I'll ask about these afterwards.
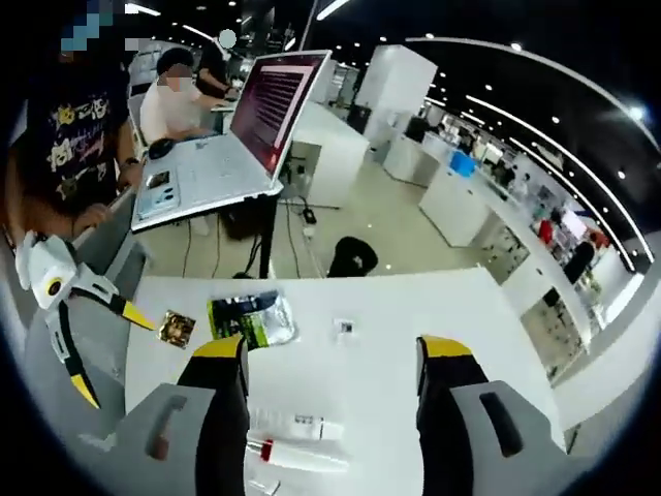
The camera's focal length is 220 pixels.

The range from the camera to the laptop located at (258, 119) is 369 millimetres.
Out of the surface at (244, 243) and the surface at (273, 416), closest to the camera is the surface at (273, 416).
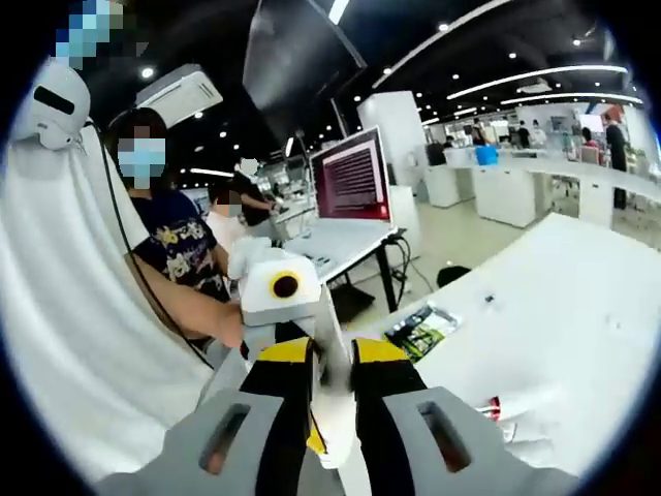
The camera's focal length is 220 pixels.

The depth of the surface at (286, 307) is 187 millimetres.
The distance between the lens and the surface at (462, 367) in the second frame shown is 290 millimetres.
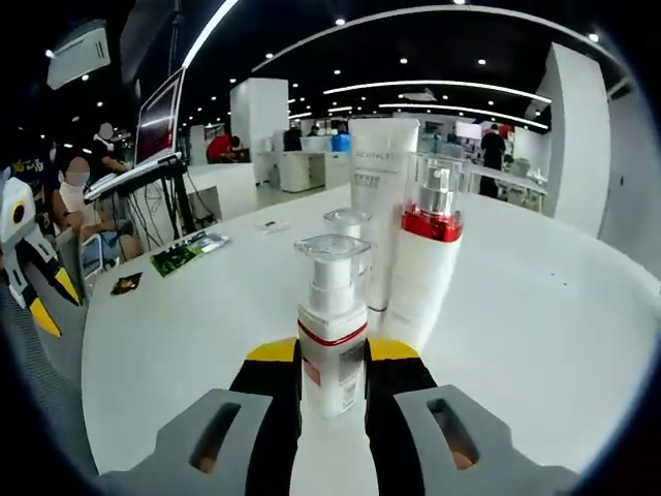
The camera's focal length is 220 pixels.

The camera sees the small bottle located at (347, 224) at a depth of 142 millimetres.
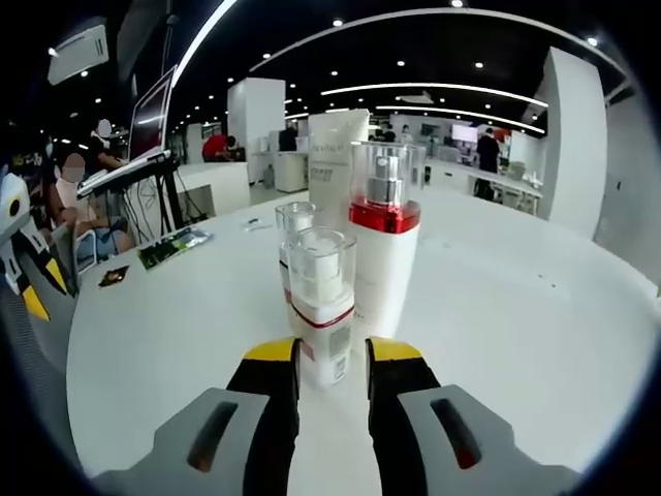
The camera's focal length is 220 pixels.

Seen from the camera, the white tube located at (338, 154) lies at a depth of 137 millimetres.
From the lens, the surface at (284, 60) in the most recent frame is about 3049 millimetres away.
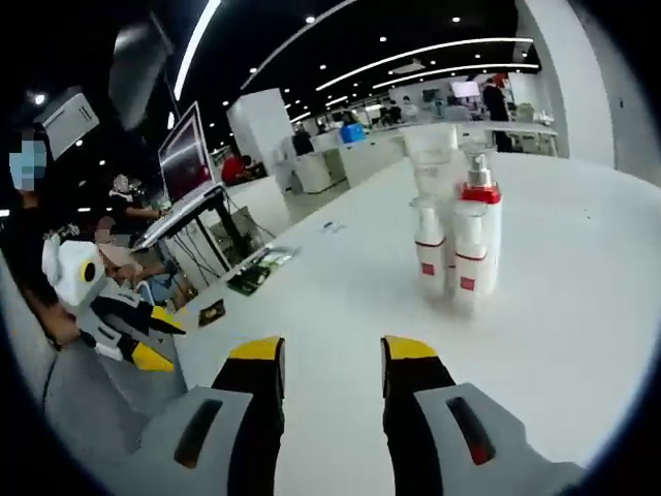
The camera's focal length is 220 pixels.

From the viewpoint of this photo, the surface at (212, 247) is 1486 millimetres away.
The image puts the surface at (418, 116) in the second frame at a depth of 3879 millimetres.
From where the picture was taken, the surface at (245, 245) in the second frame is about 206 millimetres away.
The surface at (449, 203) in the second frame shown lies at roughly 3311 millimetres from the camera.
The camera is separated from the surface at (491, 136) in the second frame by 3777 millimetres.
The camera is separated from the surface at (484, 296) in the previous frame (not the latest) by 231 millimetres.
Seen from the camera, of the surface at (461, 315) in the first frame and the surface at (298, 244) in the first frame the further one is the surface at (298, 244) in the first frame.
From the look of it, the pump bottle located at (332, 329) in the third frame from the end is 85 millimetres from the camera.
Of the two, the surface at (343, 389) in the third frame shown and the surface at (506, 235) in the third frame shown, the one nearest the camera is the surface at (343, 389) in the third frame shown.
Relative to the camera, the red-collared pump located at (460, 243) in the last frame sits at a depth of 160 millimetres.
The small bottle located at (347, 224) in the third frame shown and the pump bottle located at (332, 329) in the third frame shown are 75 millimetres apart.
